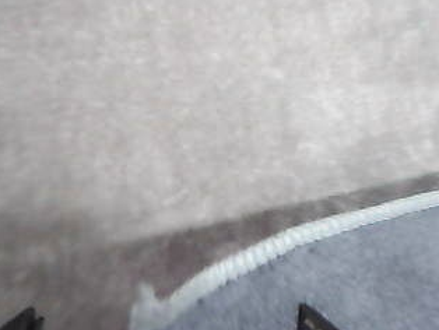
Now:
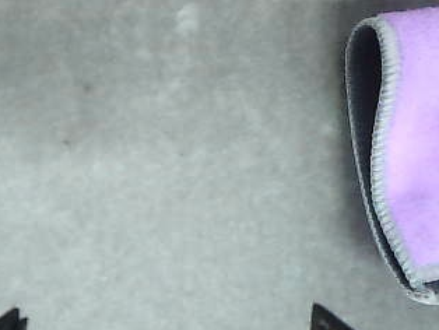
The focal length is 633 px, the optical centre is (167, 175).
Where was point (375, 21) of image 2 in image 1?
out of view
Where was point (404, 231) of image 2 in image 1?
out of view
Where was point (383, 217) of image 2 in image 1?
out of view
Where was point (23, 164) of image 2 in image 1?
out of view
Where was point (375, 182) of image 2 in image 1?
out of view
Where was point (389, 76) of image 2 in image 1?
out of view
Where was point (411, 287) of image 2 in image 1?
out of view
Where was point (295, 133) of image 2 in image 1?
out of view
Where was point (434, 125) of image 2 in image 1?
out of view
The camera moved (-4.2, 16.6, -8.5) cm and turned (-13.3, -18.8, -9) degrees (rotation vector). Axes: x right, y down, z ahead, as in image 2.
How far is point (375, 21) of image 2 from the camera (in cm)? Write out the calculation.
In image 1: out of view, so can't triangulate
Estimated depth ≈ 22.8 cm
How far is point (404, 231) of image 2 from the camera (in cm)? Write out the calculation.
In image 1: out of view, so can't triangulate
Estimated depth ≈ 23.8 cm
